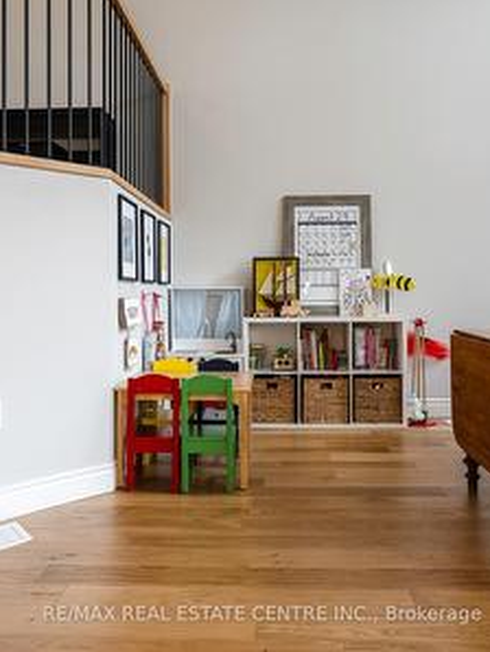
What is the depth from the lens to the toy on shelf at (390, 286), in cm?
380.5
